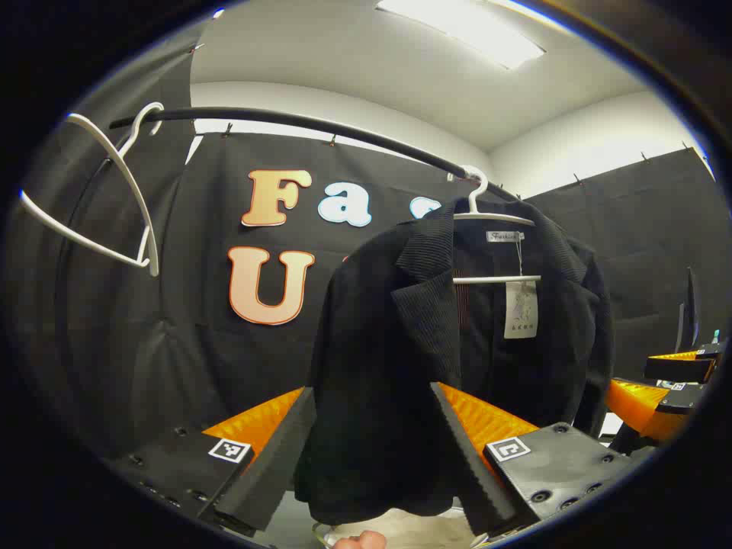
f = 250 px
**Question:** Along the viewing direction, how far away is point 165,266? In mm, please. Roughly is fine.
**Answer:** 667

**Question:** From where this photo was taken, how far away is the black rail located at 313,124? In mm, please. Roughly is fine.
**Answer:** 218

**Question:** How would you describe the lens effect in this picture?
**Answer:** It has a strong fisheye distortion with dark, rounded edges.

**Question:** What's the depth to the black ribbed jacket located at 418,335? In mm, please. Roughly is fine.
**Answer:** 225

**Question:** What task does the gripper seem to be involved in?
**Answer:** It seems to be handling a garment on a clothes hanger, perhaps hanging it up or taking it down.

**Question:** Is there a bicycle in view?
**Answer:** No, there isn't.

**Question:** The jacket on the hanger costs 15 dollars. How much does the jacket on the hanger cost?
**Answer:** The jacket costs 15 dollars.

